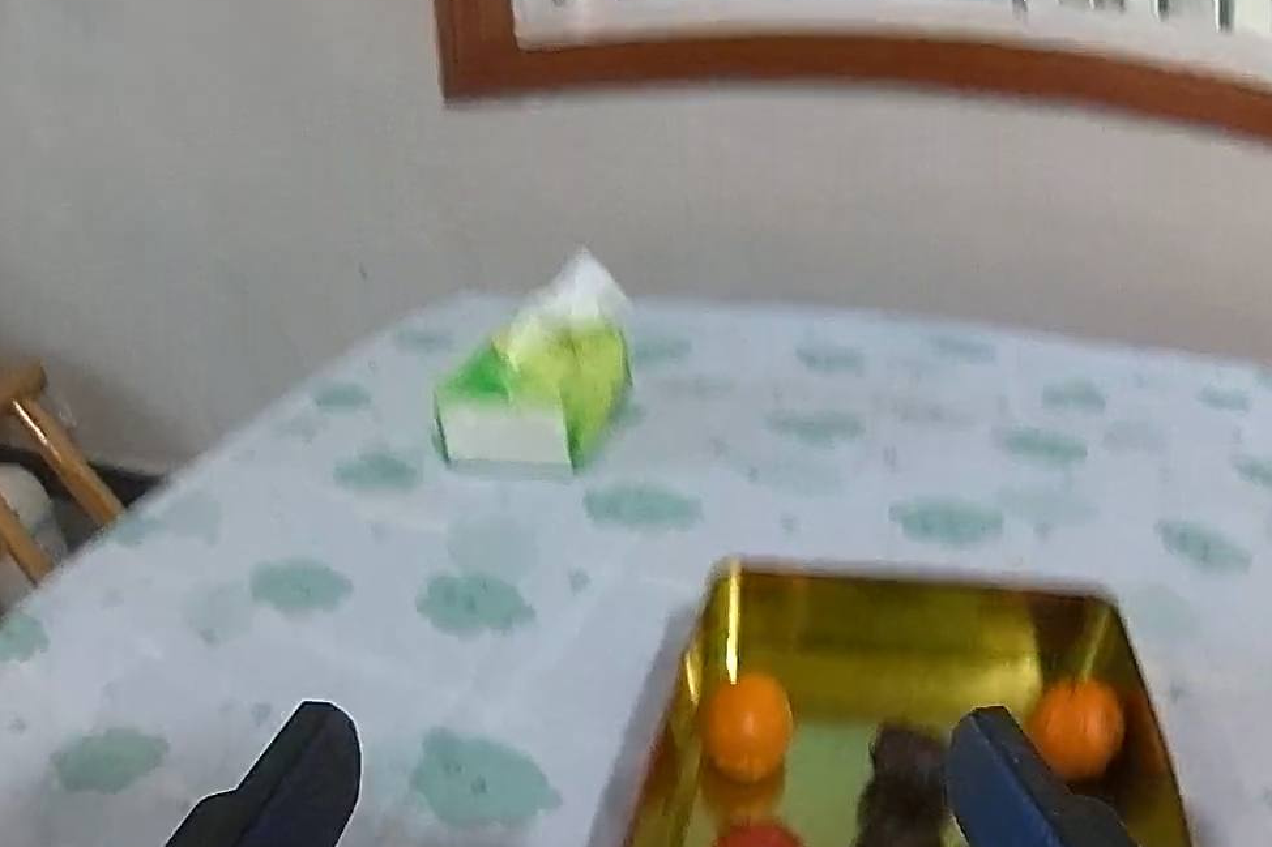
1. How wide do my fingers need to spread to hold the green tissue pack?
0.102 meters
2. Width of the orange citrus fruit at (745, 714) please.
0.034 meters
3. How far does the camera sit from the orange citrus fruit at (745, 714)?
0.282 meters
